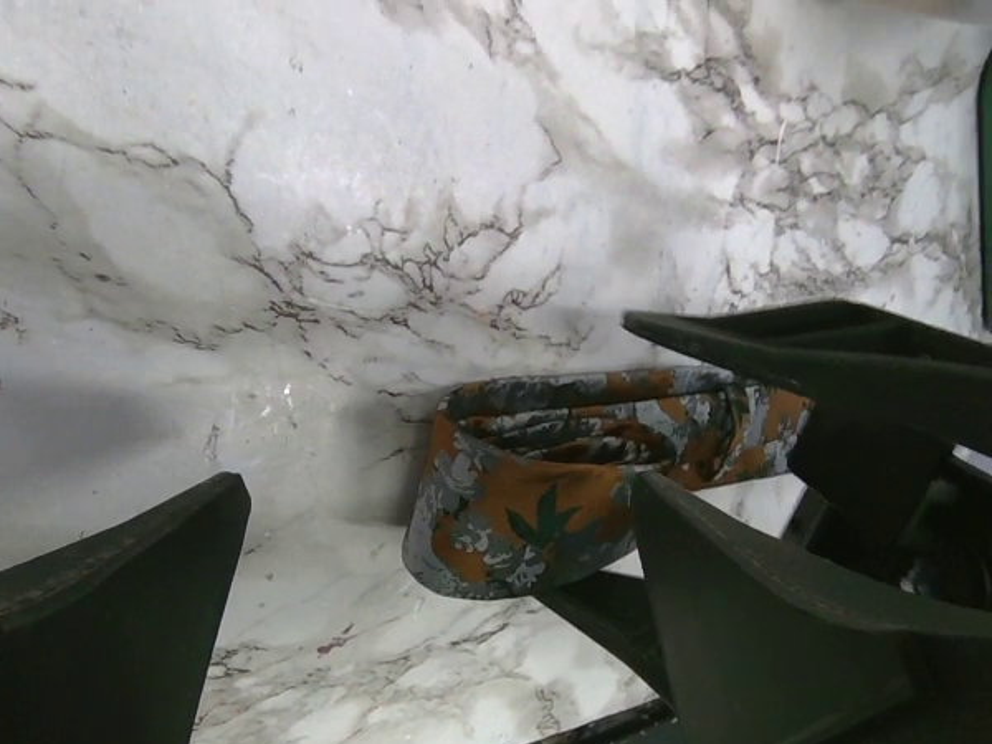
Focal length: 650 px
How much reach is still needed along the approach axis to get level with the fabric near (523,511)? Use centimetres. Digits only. 1.3
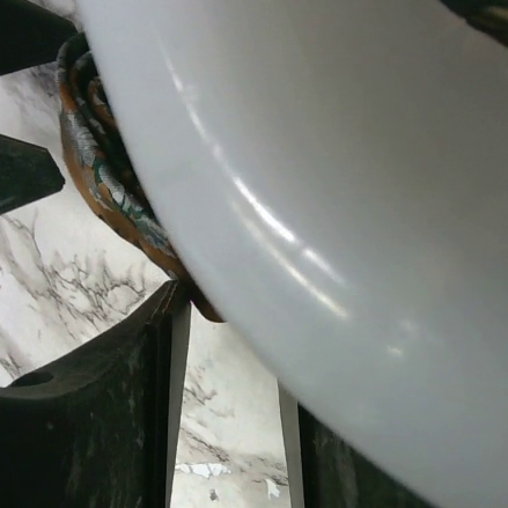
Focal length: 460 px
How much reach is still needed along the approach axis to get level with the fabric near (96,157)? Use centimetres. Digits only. 1.7
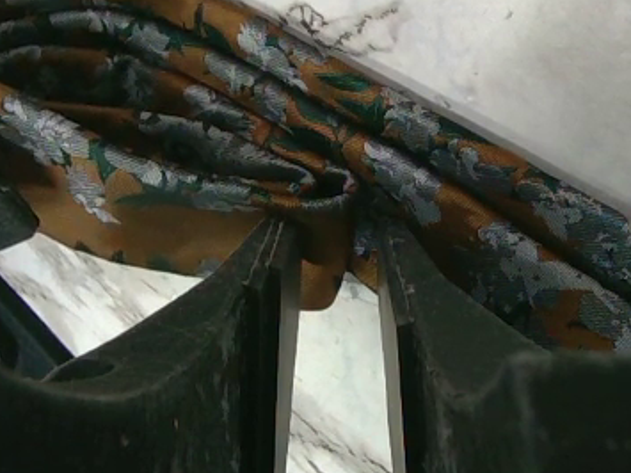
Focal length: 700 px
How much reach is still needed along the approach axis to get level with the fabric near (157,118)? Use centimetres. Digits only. 2.1
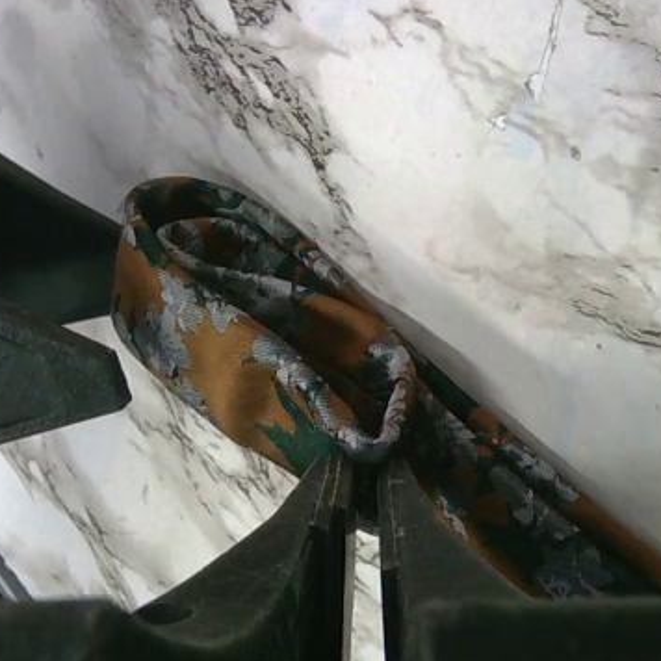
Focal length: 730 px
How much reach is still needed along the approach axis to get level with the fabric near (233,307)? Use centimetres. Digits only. 3.3
